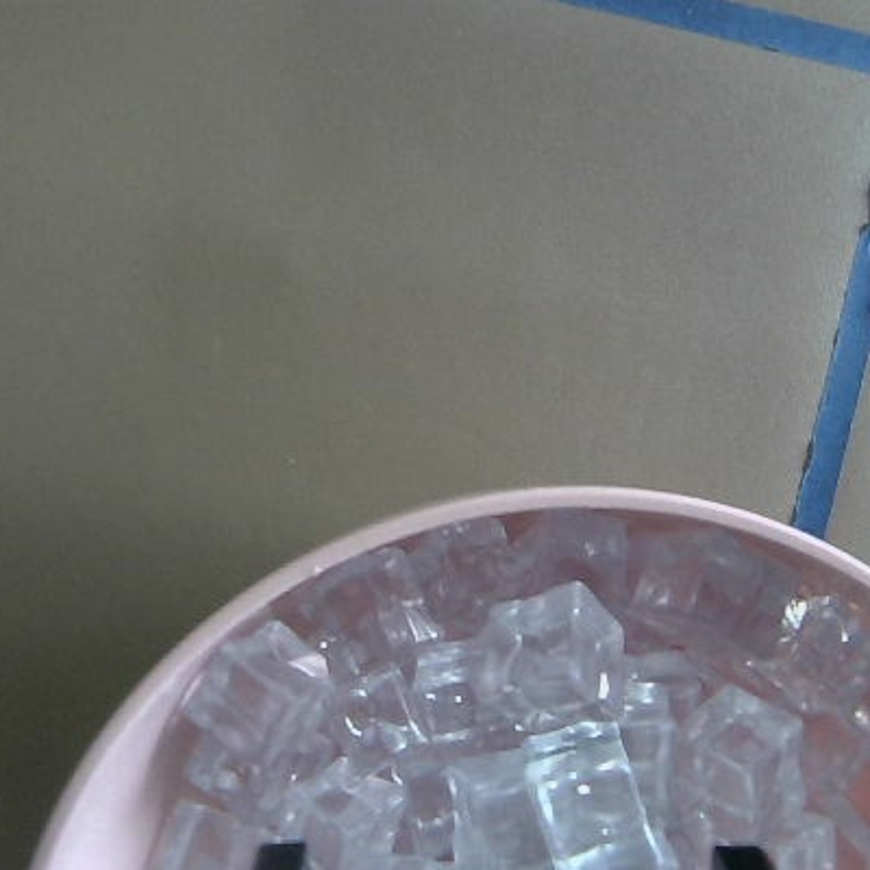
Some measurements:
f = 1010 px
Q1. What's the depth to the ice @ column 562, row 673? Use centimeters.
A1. 20.9

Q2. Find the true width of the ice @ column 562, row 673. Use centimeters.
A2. 2.9

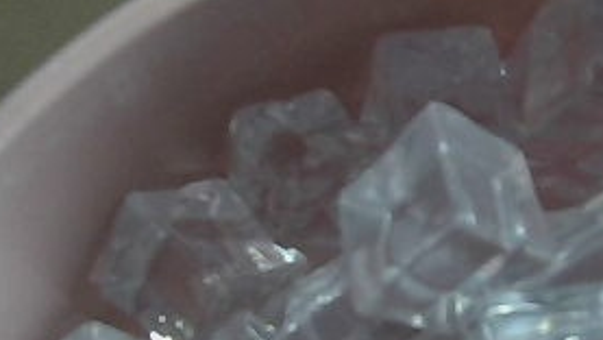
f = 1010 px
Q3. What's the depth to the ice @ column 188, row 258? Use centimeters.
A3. 16.2

